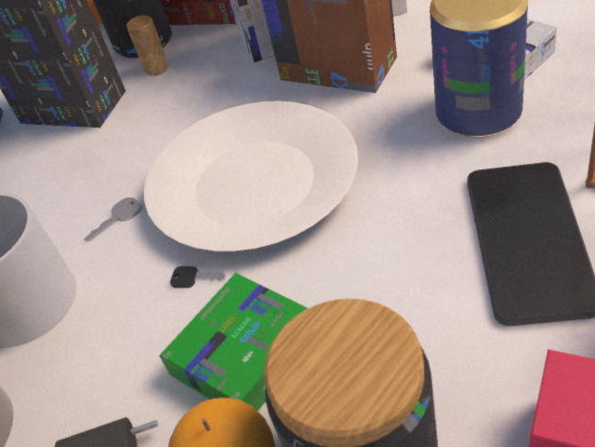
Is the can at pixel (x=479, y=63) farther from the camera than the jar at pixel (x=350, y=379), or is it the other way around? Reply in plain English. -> Between the can at pixel (x=479, y=63) and the jar at pixel (x=350, y=379), the one lying at greater depth is the can.
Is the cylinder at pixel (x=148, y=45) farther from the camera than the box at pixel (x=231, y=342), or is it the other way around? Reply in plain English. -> Between the cylinder at pixel (x=148, y=45) and the box at pixel (x=231, y=342), the one lying at greater depth is the cylinder.
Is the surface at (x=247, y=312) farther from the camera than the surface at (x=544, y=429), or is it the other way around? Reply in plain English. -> Between the surface at (x=247, y=312) and the surface at (x=544, y=429), the one lying at greater depth is the surface at (x=247, y=312).
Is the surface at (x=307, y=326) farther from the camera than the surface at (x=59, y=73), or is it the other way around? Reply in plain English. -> Between the surface at (x=307, y=326) and the surface at (x=59, y=73), the one lying at greater depth is the surface at (x=59, y=73).
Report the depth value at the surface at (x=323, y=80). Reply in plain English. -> From the lens, the surface at (x=323, y=80) is about 69.0 centimetres away.
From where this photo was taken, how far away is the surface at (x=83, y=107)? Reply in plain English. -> From the lens, the surface at (x=83, y=107) is about 69.8 centimetres away.
